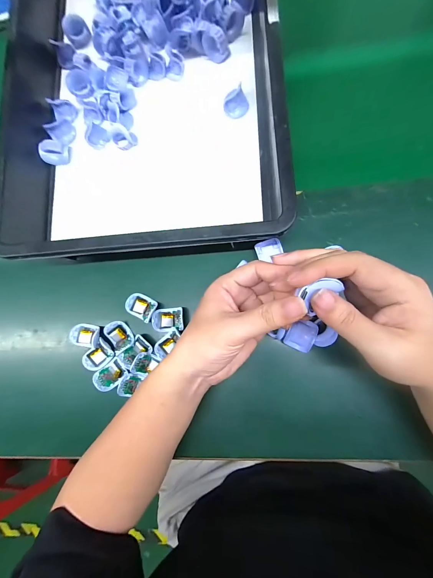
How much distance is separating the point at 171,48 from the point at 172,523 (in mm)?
784

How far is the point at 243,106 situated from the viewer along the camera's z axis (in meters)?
0.358

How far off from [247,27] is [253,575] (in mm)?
773

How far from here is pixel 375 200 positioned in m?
0.328

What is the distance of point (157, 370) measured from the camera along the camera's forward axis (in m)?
0.254

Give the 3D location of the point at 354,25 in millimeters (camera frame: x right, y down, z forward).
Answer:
(419, -802, 774)

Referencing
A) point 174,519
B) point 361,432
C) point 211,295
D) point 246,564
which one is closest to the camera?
point 211,295

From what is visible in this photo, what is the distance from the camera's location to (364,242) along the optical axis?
1.087 ft

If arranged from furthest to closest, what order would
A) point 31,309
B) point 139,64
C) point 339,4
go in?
point 339,4
point 31,309
point 139,64

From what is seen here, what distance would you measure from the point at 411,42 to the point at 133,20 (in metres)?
0.805

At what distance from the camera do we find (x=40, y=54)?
0.404m

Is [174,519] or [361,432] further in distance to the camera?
[174,519]

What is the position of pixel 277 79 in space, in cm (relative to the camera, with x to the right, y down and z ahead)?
(6.9, -23.5, 28.6)

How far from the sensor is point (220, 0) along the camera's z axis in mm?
364

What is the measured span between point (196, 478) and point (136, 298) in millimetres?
355

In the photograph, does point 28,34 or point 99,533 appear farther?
point 28,34

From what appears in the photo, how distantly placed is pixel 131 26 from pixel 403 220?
0.494m

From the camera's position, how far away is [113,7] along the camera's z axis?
0.388 meters

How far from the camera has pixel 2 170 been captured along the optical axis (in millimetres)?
324

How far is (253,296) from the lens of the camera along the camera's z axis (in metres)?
0.267

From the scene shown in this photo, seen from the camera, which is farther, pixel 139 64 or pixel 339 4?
pixel 339 4

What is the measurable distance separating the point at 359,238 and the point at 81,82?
0.467 meters

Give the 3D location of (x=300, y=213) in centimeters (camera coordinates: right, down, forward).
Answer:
(11.2, -10.0, 34.0)
